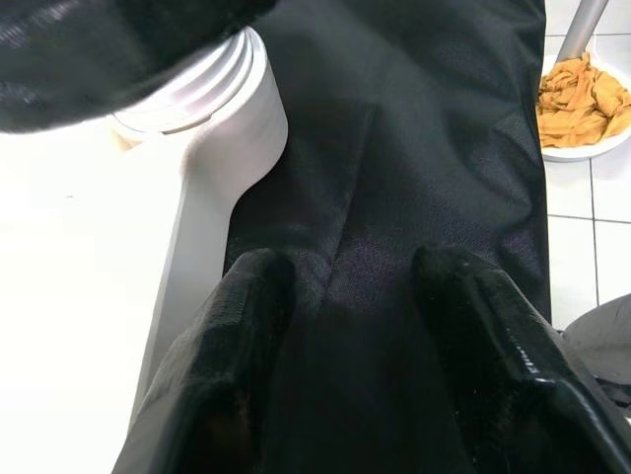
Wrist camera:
- Distance from camera to the surface at (418, 227): does it exceed 7.5cm?
1: Yes 2: No
- 1
- how far apart the surface at (409, 244) and the surface at (418, 227)
- 0.6cm
- How far is the surface at (401, 135) from where the picture was taken?
1: 26.8cm 2: 13.8cm
- 2
- What distance is there between the surface at (596, 257) and the surface at (539, 190)?
1: 161.1cm 2: 83.0cm
- 2
- distance from the surface at (401, 135) to the surface at (347, 282)?
1: 5.6cm 2: 8.7cm 3: 2.3cm 4: 3.6cm
- 1
- The surface at (576, 57) — depth?
1: 87.0cm 2: 36.5cm 3: 134.3cm 4: 56.3cm
- 1
